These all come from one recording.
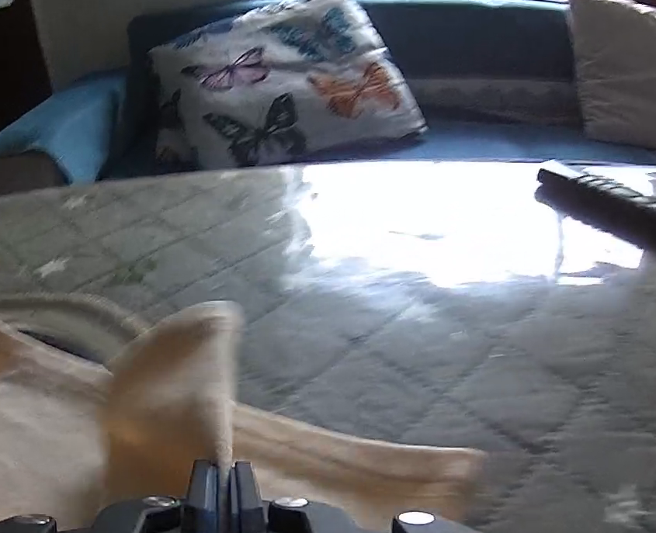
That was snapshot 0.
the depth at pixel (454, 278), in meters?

Approximately 0.34 m.

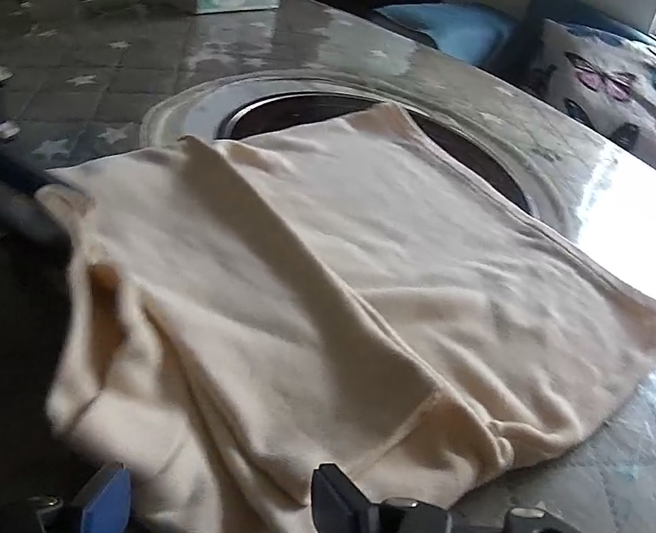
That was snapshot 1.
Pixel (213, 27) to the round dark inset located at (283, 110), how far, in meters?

Approximately 0.21 m.

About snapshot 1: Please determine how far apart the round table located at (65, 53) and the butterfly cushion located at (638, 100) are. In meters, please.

Approximately 1.46 m.

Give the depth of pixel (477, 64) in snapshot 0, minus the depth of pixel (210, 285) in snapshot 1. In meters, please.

1.40 m.

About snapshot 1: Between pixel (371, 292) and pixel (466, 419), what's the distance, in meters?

Approximately 0.09 m.

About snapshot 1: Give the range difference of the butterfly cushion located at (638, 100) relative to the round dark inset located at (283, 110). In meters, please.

Approximately 0.94 m.

